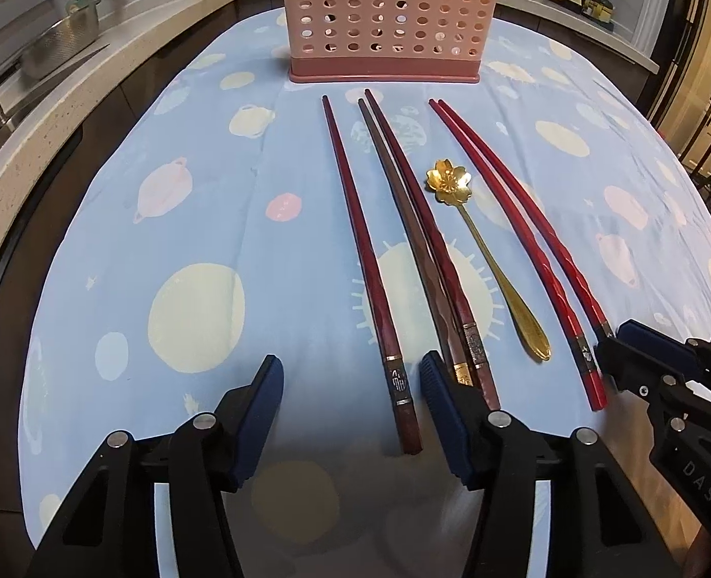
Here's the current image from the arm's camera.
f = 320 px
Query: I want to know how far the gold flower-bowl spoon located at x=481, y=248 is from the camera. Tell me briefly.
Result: 0.15m.
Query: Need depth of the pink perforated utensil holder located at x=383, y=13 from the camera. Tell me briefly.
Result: Maybe 0.18m.
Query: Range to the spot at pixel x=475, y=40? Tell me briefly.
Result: Maybe 0.20m.
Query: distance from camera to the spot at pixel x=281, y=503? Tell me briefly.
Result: 0.10m, roughly.
